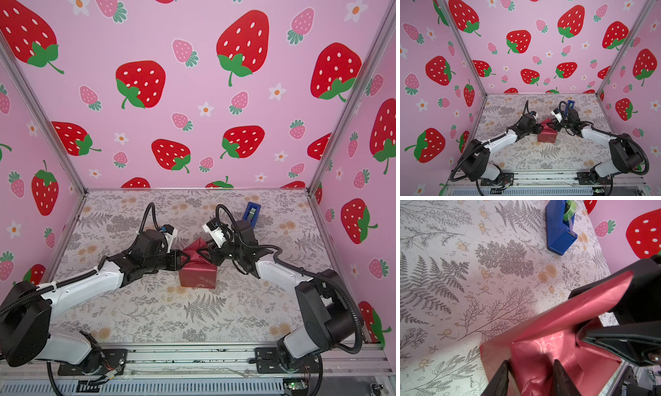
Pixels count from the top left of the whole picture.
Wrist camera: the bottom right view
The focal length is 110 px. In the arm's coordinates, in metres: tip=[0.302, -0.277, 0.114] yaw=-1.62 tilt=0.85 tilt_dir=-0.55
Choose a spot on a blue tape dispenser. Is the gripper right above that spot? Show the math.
Blue tape dispenser: pixel (560, 232)
Spot straight below the gripper: (530, 366)
Offset right in the image ≈ 0.131 m
Offset up in the image ≈ 0.263 m
Image right, in the arm's axes = (cos(yaw), sin(yaw)) = (cos(-1.62), sin(-1.62)) = (-0.049, -0.999)
Image up, in the arm's axes = (-sin(yaw), cos(yaw)) = (0.999, -0.049)
Move = offset right * image right + offset up * image up = 0.131 * (-0.049, -0.999) + 0.263 * (0.999, -0.049) = (0.256, -0.144) m
Target = tip + move = (0.302, -0.277) + (0.256, -0.144) = (0.558, -0.421) m
Distance to move = sqrt(0.256^2 + (-0.144)^2) = 0.294 m
Lined up (within 0.02 m)? 0.294 >= 0.02, so no
